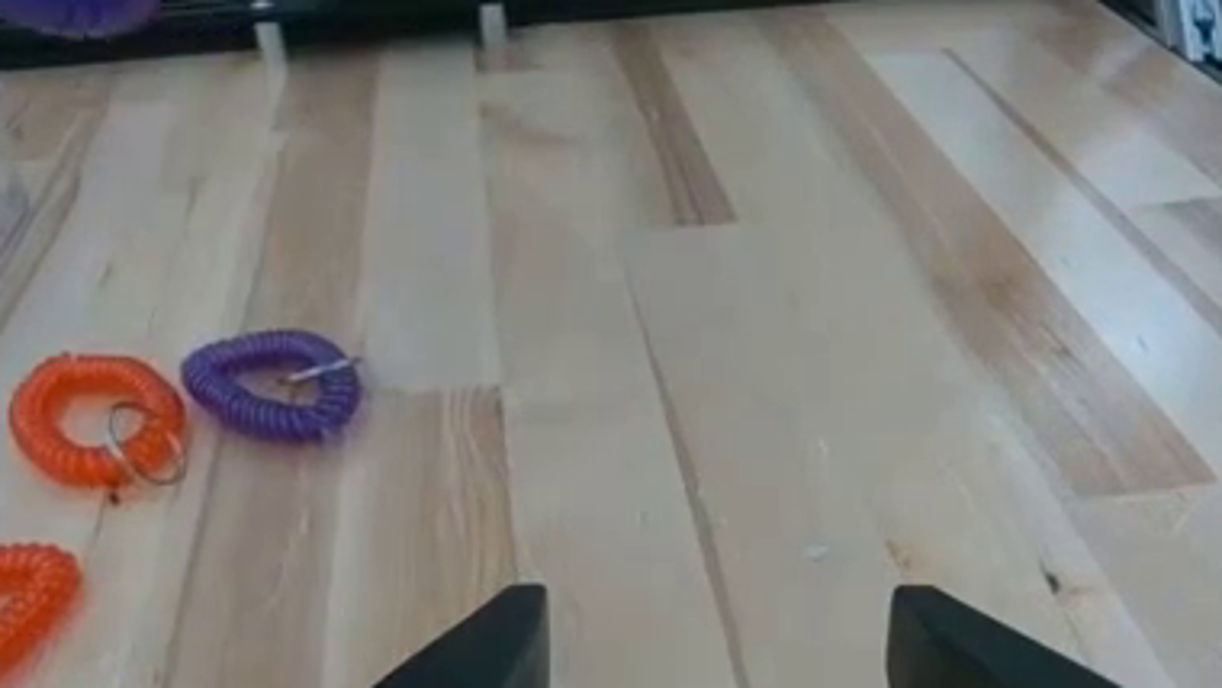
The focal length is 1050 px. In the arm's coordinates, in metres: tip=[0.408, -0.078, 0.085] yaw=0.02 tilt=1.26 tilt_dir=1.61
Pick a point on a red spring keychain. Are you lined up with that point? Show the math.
Red spring keychain: at (133, 458)
Where the gripper would land if lowered straight down: below the image
Gap right in the image ≈ -0.148 m
Gap up in the image ≈ 0.141 m
Image right, in the arm's axes = (cos(yaw), sin(yaw)) = (cos(0.02), sin(0.02)) = (1.000, 0.020)
Image up, in the arm's axes = (-sin(yaw), cos(yaw)) = (-0.020, 1.000)
Move = gap right · image right + gap up · image up = -0.148 · (1.000, 0.020) + 0.141 · (-0.020, 1.000) = (-0.151, 0.138) m
Goal = tip + move = (0.408, -0.078) + (-0.151, 0.138) = (0.257, 0.060) m
Length of the move = √((-0.151)² + 0.138²) = 0.205 m
Lined up (within 0.02 m)? 0.205 ≥ 0.02, so no
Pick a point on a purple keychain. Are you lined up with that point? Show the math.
Purple keychain: at (297, 352)
Where the gripper would land if lowered straight down: below the image
Gap right in the image ≈ -0.115 m
Gap up in the image ≈ 0.186 m
Image right, in the arm's axes = (cos(yaw), sin(yaw)) = (cos(0.02), sin(0.02)) = (1.000, 0.020)
Image up, in the arm's axes = (-sin(yaw), cos(yaw)) = (-0.020, 1.000)
Move = gap right · image right + gap up · image up = -0.115 · (1.000, 0.020) + 0.186 · (-0.020, 1.000) = (-0.119, 0.184) m
Goal = tip + move = (0.408, -0.078) + (-0.119, 0.184) = (0.289, 0.106) m
Length of the move = √((-0.119)² + 0.184²) = 0.219 m
Lined up (within 0.02 m)? 0.219 ≥ 0.02, so no
